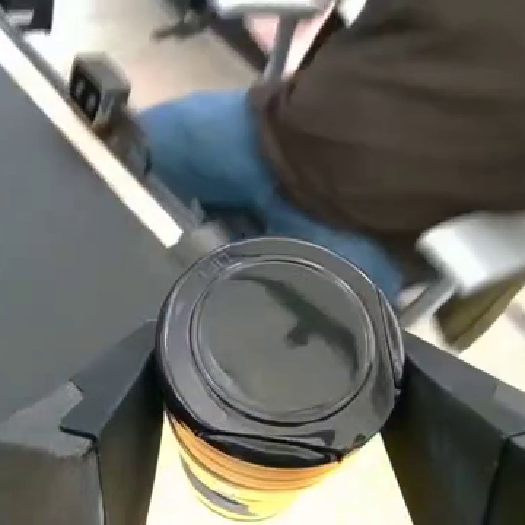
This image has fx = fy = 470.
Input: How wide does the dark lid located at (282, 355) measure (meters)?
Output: Approximately 0.042 m.
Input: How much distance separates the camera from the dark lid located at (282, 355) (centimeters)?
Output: The depth is 8.2 cm.
